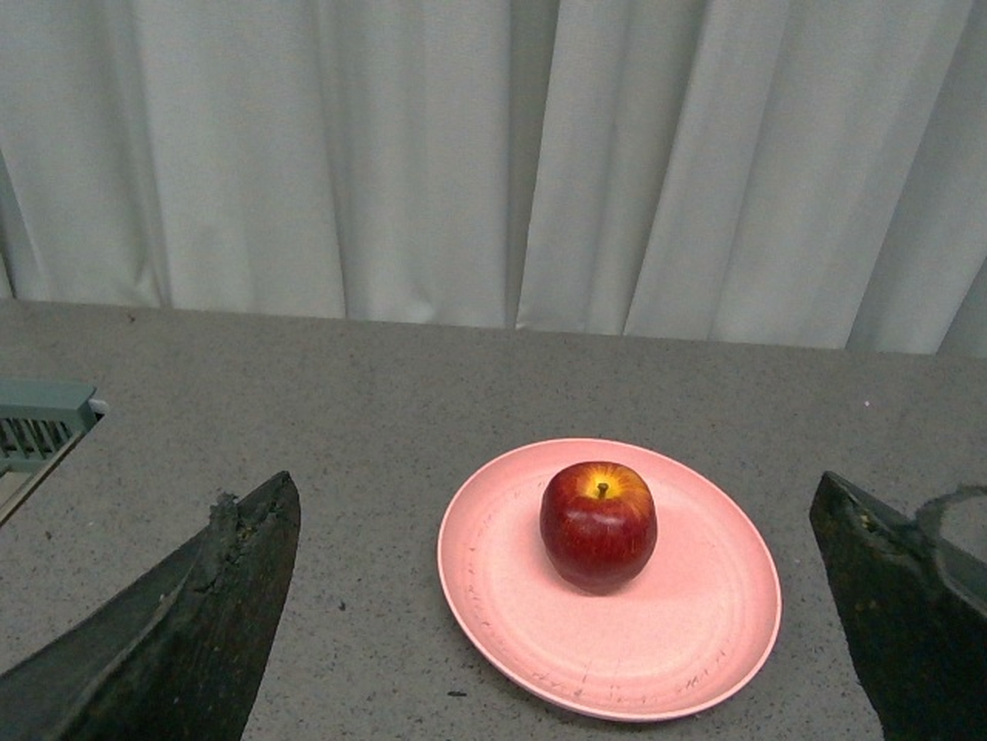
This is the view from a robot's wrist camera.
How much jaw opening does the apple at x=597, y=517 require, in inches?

2.9 inches

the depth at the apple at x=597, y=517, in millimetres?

378 millimetres

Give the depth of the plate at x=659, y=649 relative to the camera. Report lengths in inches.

15.1 inches

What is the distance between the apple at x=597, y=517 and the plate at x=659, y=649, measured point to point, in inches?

3.6 inches

